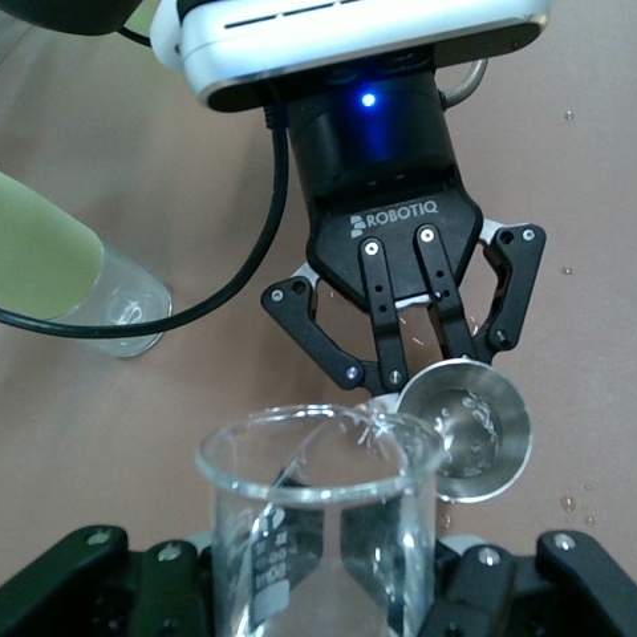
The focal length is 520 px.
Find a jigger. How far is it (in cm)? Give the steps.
Position in the image: (471, 427)
Edge pixels: (439, 362), (502, 491)
Size in the image = √((502 − 439)² + (491 − 362)²) = 144 px
Physical size ≈ 5.0 cm
Depth = focal length × physical size ÷ size in the image = 520 × 5.0 ÷ 144 = 18.1 cm
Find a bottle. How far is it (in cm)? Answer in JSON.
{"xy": [31, 252], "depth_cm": 29.7}
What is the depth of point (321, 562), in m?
0.094
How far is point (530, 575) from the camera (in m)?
0.105
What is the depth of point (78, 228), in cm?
33.0
